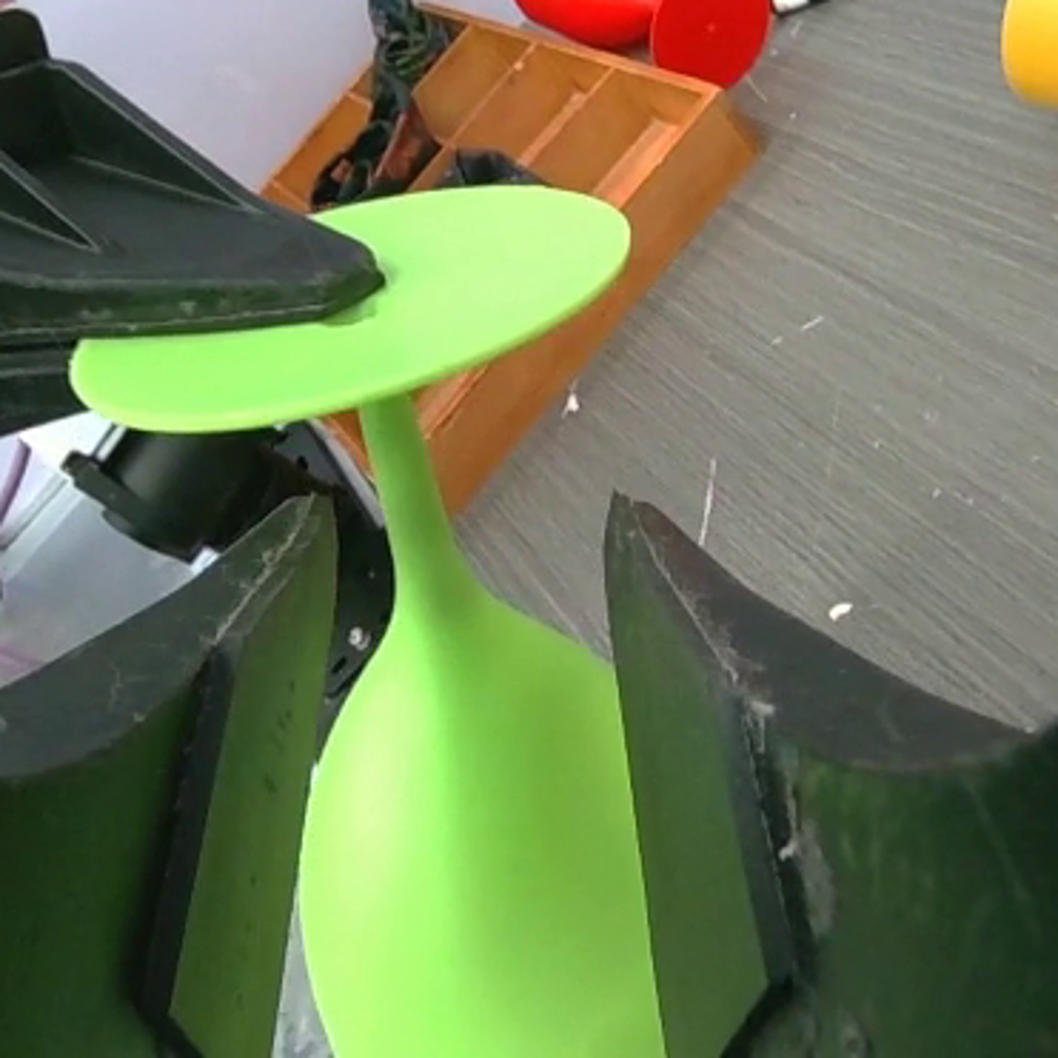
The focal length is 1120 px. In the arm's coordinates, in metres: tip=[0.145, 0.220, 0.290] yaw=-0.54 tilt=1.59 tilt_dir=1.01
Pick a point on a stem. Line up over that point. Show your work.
Stem: at (432, 571)
Spot straight below the gripper: (467, 520)
Offset right in the image ≈ -0.015 m
Offset up in the image ≈ 0.004 m
Image right, in the arm's axes = (cos(yaw), sin(yaw)) = (cos(-0.54), sin(-0.54)) = (0.858, -0.514)
Image up, in the arm's axes = (-sin(yaw), cos(yaw)) = (0.514, 0.858)
Move = offset right × image right + offset up × image up = -0.015 × (0.858, -0.514) + 0.004 × (0.514, 0.858) = (-0.011, 0.011) m
New position = tip + move = (0.145, 0.220) + (-0.011, 0.011) = (0.134, 0.231) m
Length of the move = √((-0.011)² + 0.011²) = 0.016 m
Already lined up (within 0.02 m)? 0.016 < 0.02, so yes
